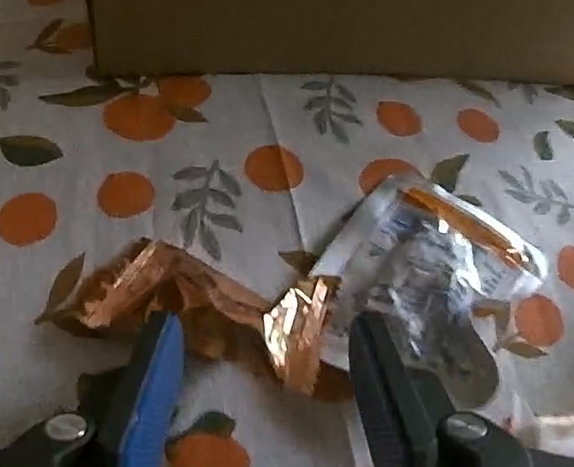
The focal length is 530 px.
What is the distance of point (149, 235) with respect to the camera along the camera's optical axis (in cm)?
16.1

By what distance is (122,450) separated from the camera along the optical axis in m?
0.07

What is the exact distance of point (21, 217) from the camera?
15.6 centimetres

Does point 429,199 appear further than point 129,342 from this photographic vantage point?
Yes

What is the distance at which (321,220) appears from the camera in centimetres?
17.5

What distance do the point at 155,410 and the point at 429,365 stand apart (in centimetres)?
7.8

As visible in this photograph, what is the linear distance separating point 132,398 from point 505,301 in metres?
0.12

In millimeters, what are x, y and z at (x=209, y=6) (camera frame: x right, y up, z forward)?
(-27, 80, 174)

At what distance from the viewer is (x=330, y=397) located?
0.14 metres

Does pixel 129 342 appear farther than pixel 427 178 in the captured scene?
No

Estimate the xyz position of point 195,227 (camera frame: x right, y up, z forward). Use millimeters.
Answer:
(-29, 2, 165)

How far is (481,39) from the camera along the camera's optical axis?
0.687ft

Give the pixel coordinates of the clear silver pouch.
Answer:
[431, 263]

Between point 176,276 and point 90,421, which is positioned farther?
point 176,276

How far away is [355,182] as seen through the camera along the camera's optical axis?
7.33 inches

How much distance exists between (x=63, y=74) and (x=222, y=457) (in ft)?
0.51

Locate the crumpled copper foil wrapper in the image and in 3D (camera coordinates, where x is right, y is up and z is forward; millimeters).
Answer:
(204, 297), at (-22, -17, 140)

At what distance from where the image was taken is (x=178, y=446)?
128 mm

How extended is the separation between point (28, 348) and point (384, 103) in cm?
16.3
